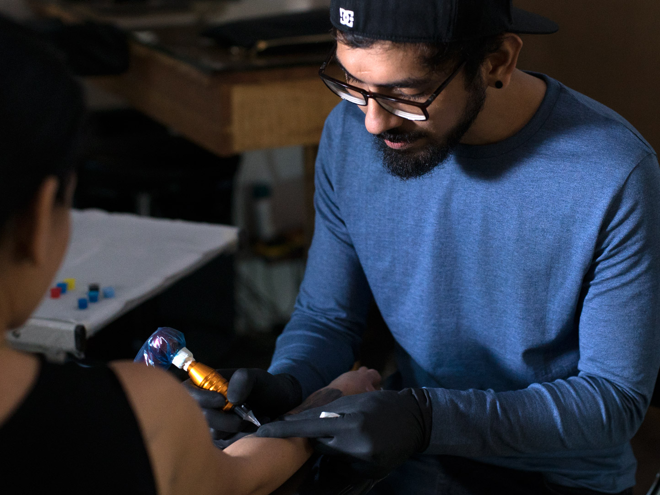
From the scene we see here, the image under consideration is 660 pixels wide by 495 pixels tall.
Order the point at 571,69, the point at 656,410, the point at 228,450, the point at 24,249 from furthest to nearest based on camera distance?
the point at 656,410 → the point at 571,69 → the point at 228,450 → the point at 24,249

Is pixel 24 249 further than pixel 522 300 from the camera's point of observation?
No

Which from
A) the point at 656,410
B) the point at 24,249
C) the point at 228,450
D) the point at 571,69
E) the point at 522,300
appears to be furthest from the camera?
the point at 656,410

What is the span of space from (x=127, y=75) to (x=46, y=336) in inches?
60.2

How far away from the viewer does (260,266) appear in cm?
344

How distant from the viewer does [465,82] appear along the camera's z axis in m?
0.95

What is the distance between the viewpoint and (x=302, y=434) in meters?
0.85

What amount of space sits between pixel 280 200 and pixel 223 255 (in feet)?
5.34

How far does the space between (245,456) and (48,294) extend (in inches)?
29.5

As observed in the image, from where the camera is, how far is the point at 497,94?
3.34 feet

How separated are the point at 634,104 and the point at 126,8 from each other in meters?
2.13

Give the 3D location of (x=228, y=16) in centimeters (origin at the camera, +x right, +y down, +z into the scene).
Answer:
(-47, -107, 320)

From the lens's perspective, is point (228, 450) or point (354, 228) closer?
point (228, 450)

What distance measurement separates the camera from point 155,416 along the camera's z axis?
1.91ft

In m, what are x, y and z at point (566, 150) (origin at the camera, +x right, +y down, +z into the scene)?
(0.34, -0.14, 0.99)

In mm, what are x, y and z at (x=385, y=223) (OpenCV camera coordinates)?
(91, -39, 1142)

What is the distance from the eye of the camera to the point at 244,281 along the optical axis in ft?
11.0

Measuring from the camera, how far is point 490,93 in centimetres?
102

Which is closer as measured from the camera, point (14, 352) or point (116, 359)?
point (14, 352)

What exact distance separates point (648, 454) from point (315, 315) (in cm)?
121

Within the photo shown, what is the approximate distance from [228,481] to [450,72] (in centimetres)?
58

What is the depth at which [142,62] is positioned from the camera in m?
2.41

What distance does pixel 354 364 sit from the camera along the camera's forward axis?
1238 millimetres
